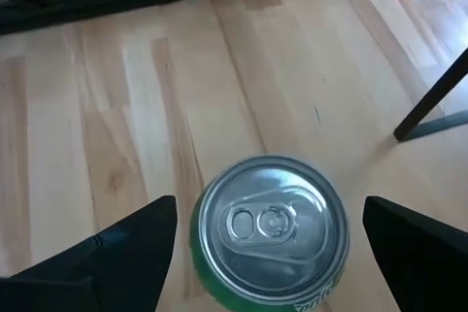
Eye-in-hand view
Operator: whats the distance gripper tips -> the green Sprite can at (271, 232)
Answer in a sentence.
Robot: Right now, the green Sprite can at (271, 232) is 1.0 cm from the gripper tips.
